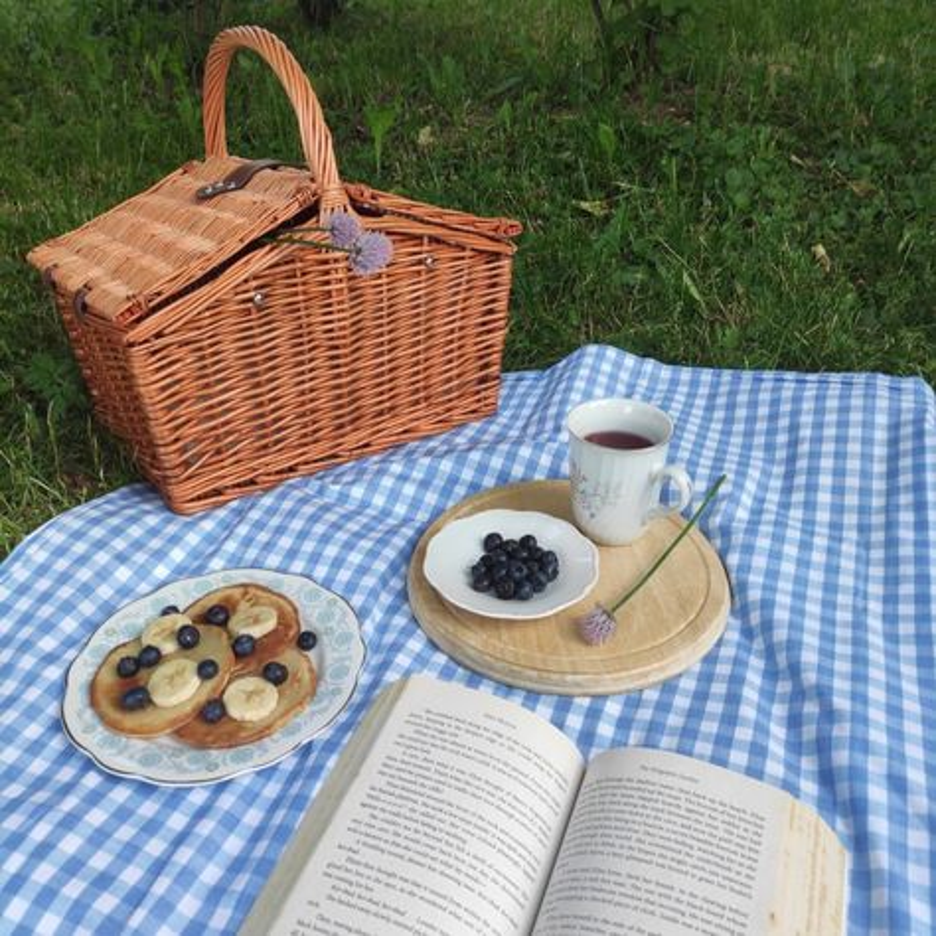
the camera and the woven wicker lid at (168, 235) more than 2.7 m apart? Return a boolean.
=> false
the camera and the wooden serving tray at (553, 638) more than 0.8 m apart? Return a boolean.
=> true
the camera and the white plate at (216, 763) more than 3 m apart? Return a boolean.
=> false
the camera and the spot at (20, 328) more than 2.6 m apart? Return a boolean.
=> false
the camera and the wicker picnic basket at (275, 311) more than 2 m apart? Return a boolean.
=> false
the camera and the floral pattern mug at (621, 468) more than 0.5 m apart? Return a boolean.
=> true
